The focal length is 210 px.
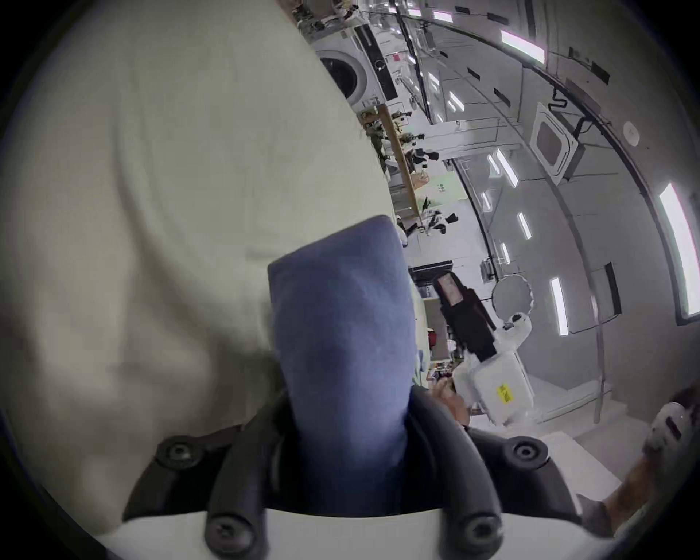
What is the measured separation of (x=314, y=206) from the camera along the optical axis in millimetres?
258

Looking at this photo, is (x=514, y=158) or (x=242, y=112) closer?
(x=242, y=112)

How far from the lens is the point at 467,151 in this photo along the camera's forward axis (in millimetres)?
5432

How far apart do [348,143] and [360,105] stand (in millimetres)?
952

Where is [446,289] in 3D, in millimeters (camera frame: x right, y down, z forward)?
(124, 12, 251)

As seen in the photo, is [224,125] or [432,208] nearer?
[224,125]

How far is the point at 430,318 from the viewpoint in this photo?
136.11 inches

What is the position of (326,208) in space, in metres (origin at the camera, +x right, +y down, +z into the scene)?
(-0.036, -0.107, 0.293)

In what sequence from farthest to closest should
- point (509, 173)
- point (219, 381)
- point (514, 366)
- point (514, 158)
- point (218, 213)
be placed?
1. point (514, 158)
2. point (509, 173)
3. point (514, 366)
4. point (218, 213)
5. point (219, 381)

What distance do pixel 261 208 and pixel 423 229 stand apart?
4.362m

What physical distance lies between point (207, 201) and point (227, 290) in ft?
0.206

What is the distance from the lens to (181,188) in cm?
9.3

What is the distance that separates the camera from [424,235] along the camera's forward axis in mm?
4950

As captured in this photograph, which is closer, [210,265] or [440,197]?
[210,265]

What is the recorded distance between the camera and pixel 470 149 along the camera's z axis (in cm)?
532.2

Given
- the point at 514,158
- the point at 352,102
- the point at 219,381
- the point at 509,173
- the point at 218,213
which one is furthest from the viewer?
the point at 514,158

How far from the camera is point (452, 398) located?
23.0 cm

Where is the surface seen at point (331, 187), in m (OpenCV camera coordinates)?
(-0.032, -0.158, 0.329)

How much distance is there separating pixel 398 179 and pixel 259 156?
16.002ft

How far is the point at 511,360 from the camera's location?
188 millimetres

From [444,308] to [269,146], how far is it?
0.934 feet

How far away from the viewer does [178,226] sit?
0.299 feet

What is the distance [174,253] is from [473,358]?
0.302 m
